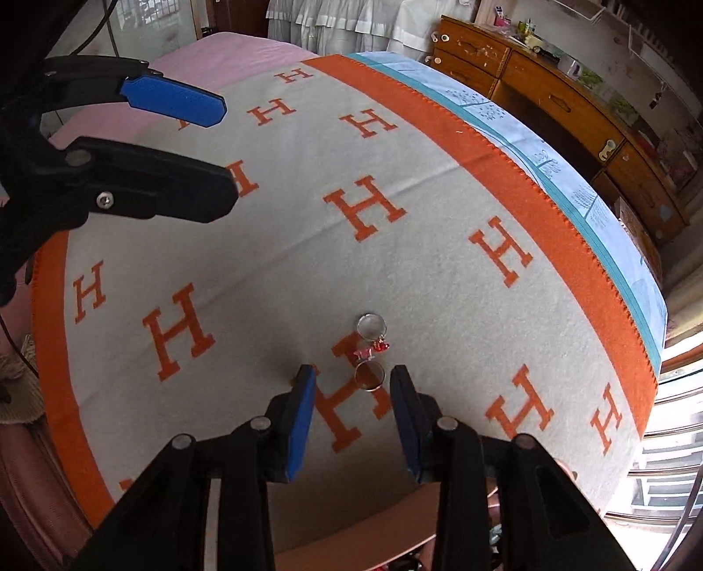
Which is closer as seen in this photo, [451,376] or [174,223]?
[451,376]

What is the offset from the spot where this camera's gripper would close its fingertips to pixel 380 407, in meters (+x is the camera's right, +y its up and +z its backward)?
(0.013, -0.018, -0.002)

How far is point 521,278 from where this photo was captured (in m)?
0.166

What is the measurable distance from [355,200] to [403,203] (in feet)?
0.111

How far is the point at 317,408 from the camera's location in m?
0.129

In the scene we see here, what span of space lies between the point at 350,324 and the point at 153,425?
0.446 feet

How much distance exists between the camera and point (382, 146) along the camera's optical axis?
205mm

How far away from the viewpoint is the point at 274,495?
0.109 m

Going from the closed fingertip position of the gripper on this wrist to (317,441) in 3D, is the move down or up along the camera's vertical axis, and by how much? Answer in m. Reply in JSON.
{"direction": "down", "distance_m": 0.034}

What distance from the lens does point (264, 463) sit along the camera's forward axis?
0.221 ft

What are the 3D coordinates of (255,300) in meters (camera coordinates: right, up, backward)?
(-0.055, 0.001, -0.148)

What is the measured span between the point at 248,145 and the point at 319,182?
0.293ft

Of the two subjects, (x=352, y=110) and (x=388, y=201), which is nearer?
(x=388, y=201)

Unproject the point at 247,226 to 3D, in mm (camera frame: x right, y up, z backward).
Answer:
(-70, 51, -166)

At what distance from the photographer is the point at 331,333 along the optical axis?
5.65 inches

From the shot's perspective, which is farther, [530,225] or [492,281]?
[530,225]

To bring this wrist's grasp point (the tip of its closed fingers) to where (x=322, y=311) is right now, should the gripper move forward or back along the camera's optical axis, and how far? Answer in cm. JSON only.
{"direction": "forward", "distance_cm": 1.9}

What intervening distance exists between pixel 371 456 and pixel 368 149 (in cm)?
22.4

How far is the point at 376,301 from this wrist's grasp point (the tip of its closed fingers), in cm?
4.5

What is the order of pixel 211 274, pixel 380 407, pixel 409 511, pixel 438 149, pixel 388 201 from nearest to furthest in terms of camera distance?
pixel 409 511 < pixel 380 407 < pixel 211 274 < pixel 388 201 < pixel 438 149

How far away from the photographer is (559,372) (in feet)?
0.465

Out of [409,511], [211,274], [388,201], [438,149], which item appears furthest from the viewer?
[438,149]

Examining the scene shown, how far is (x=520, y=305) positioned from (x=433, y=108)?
9.74 inches

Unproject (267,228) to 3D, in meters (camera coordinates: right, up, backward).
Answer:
(-0.056, 0.049, -0.166)

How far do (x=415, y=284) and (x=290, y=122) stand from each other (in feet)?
0.653

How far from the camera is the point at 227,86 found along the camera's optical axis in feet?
0.837

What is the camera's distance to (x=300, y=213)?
172mm
